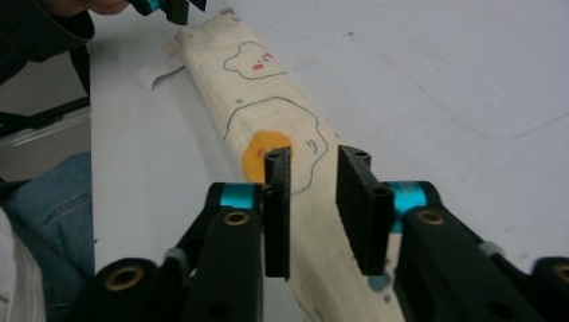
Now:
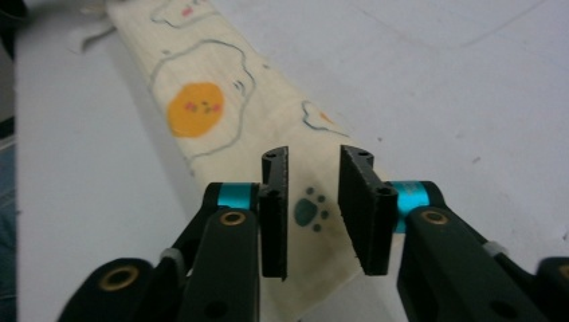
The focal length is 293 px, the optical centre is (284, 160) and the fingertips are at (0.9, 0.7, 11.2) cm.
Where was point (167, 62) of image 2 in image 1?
[239, 110]
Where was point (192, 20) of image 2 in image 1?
[264, 76]
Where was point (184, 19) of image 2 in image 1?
[255, 72]
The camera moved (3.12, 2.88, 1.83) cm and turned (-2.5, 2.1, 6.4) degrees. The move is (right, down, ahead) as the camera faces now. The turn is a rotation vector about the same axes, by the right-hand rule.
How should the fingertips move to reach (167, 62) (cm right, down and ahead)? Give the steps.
Match in image 1: (239, 110)
Lens distortion: small
Corrected for the turn = (239, 110) rotated by (2.5, -2.1, -6.4) degrees = (221, 102)
Shift in x = 221 − 167 = 54 px
Pixels from centre = 221 − 284 = -63 px
Depth = (focal length × move right − pixels from centre × move ahead) ÷ shift = (293 × 3.12 − (-63) × 1.83) ÷ 54 = (914.16 − (-115.29)) ÷ 54 = 1029.45 ÷ 54 = 19.1 cm
Right of the camera = (x − centre x) × depth ÷ focal length = (167 − 284) × 19.1 ÷ 293 = -7.6 cm
Down from the camera = (y − centre y) × depth ÷ focal length = (62 − 160) × 19.1 ÷ 293 = -6.4 cm
Offset = (right, down, depth) − fingertips = (-7.6, -6.4, 19.1) − (0.9, 0.7, 11.2) = (-8.5, -7.1, 7.9) cm
Is that point where the fingertips would close? no
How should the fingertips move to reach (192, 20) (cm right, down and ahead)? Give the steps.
Match in image 1: (264, 76)
Lens distortion: small
Corrected for the turn = (264, 76) rotated by (2.5, -2.1, -6.4) degrees = (243, 65)
Shift in x = 243 − 192 = 51 px
Pixels from centre = 243 − 284 = -41 px
Depth = (focal length × move right − pixels from centre × move ahead) ÷ shift = (293 × 3.12 − (-41) × 1.83) ÷ 51 = (914.16 − (-75.03)) ÷ 51 = 989.19 ÷ 51 = 19.4 cm
Right of the camera = (x − centre x) × depth ÷ focal length = (192 − 284) × 19.4 ÷ 293 = -6.1 cm
Down from the camera = (y − centre y) × depth ÷ focal length = (20 − 160) × 19.4 ÷ 293 = -9.3 cm
Offset = (right, down, depth) − fingertips = (-6.1, -9.3, 19.4) − (0.9, 0.7, 11.2) = (-7.0, -10.0, 8.2) cm
Is that point where the fingertips would close? no
